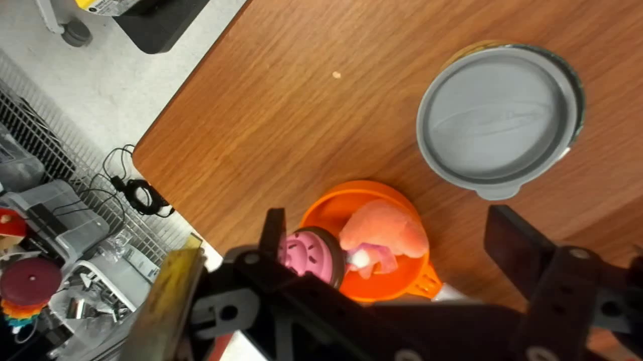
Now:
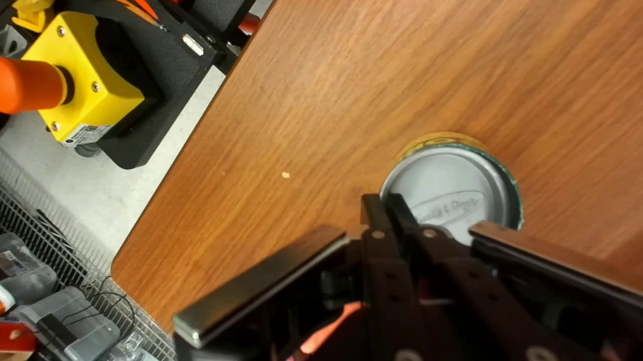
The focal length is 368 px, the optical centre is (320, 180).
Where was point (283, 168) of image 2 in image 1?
[335, 67]
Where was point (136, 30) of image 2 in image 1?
out of view
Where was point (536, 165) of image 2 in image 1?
[608, 92]
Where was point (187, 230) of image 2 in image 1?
[220, 124]
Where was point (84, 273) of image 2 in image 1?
[73, 168]
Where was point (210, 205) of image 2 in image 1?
[248, 99]
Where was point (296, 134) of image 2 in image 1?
[356, 29]
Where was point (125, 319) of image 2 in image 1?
[115, 216]
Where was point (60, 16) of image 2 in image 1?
out of view
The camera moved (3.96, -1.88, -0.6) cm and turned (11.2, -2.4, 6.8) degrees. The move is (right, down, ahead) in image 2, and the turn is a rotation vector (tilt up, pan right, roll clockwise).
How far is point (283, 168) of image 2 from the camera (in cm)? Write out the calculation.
Match in image 1: (335, 67)
Lens distortion: small
Without the rotation = (335, 67) rotated by (-11.2, 2.4, -6.8) degrees = (341, 140)
Shift in x = 341 - 283 = 58 px
Pixels from centre = 341 - 320 = 21 px
Depth = (focal length * move right - pixels from centre * move ahead) / shift = (368 * 3.96 - 21 * (-0.6)) / 58 = (1457.28 - (-12.6)) / 58 = 1469.88 / 58 = 25.3 cm
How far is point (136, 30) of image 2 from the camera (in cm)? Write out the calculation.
Match in image 1: out of view, so can't triangulate
Depth ~ 31.7 cm
